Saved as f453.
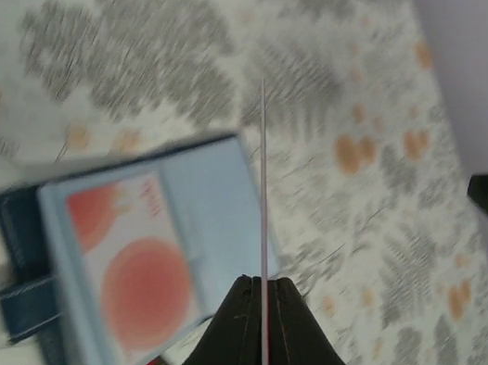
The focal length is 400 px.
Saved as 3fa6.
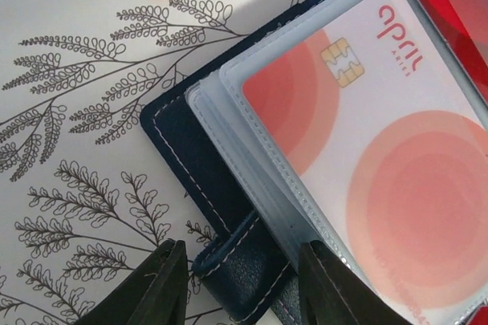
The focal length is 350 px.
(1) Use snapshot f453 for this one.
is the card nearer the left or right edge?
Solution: left
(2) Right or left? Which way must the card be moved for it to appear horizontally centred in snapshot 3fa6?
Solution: left
